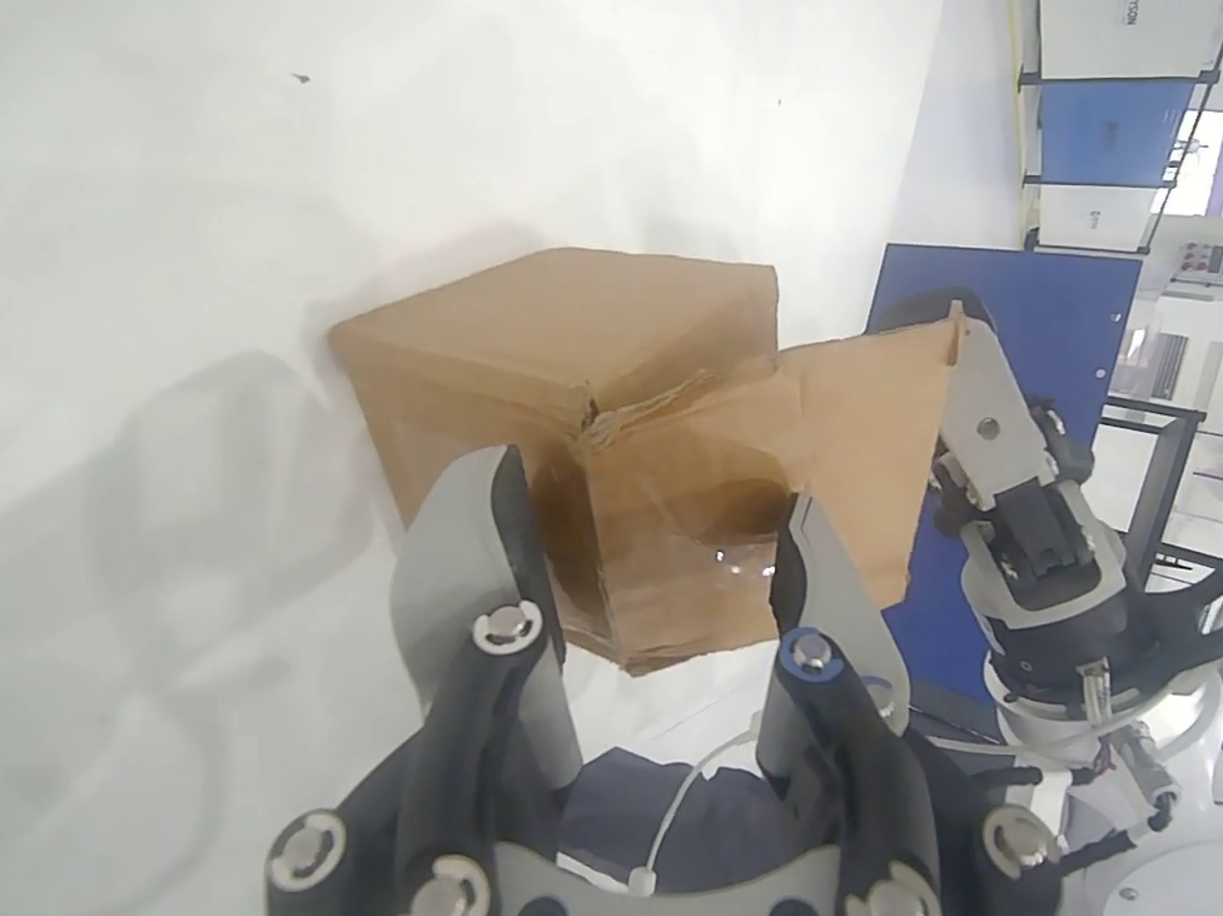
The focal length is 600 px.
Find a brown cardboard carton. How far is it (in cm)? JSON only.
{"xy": [656, 416], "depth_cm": 10.5}
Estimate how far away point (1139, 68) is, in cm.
321.5
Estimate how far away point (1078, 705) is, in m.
0.21
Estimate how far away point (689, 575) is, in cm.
12.6
